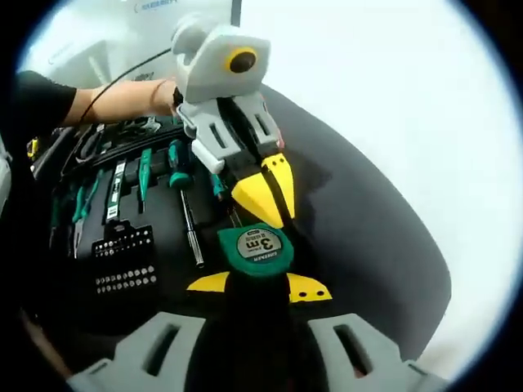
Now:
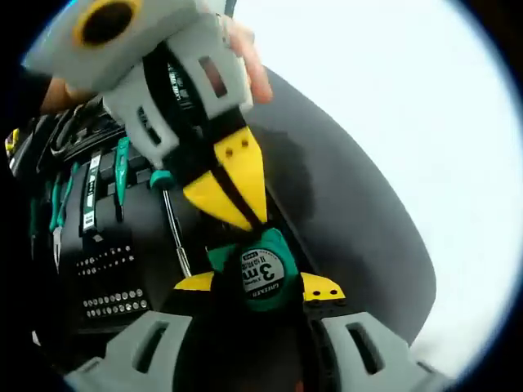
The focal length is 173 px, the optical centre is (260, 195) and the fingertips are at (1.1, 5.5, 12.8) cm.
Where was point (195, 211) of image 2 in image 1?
[207, 205]
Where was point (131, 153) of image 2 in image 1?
[153, 161]
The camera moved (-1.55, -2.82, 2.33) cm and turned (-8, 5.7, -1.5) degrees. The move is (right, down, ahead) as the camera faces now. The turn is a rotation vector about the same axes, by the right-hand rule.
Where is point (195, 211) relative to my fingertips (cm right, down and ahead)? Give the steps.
Same point in image 1: (207, 205)
Lens distortion: small
Corrected for the turn = (207, 205) rotated by (8, -5.7, 1.5) degrees = (187, 179)
Disparity in y = 179 − 211 = -32 px
Pixels from centre = 179 − 195 = -16 px
Depth = (focal length × move down − pixels from centre × move ahead) ÷ disparity = (173 × (-2.82) − (-16) × 2.33) ÷ (-32) = (-487.86 − (-37.28)) ÷ (-32) = -450.58 ÷ (-32) = 14.1 cm
Right of the camera ≈ -5.6 cm
Down from the camera ≈ 1.4 cm
From the fingertips = (right, down, depth) − fingertips = (-5.6, 1.4, 14.1) − (1.1, 5.5, 12.8) = (-6.7, -4.1, 1.3) cm
Would the fingertips close on that exact spot? no
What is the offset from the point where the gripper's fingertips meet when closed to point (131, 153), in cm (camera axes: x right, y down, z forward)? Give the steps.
Same point in image 1: (153, 161)
Lens distortion: too large to triangulate
Estimated depth ≈ 15.4 cm
Right of the camera ≈ -14.8 cm
Down from the camera ≈ -4.9 cm
From the fingertips = (right, down, depth) − fingertips = (-14.8, -4.9, 15.4) − (1.1, 5.5, 12.8) = (-15.9, -10.4, 2.6) cm
Would the fingertips close on that exact spot? no
